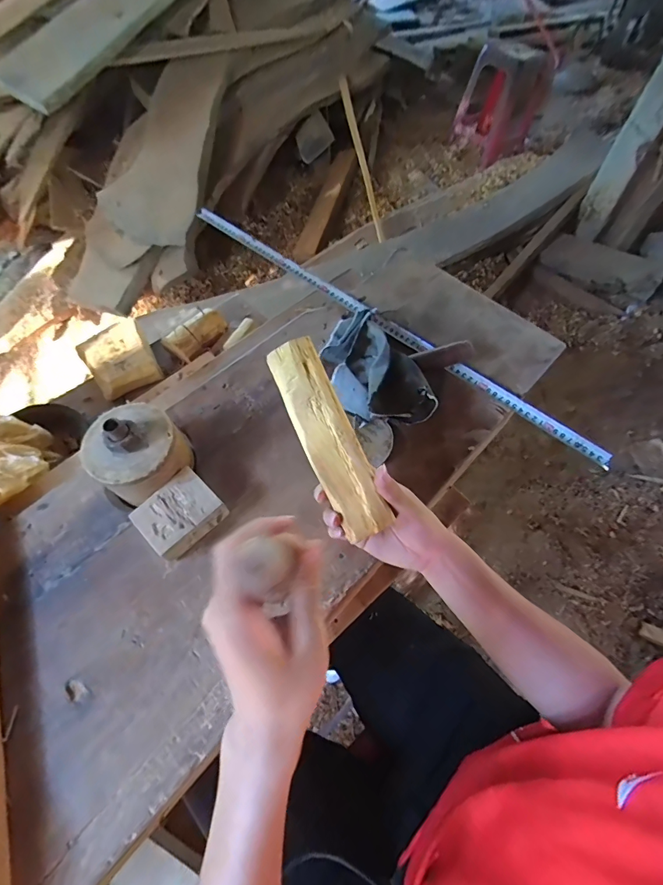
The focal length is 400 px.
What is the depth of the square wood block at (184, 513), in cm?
45.3
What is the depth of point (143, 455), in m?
0.412
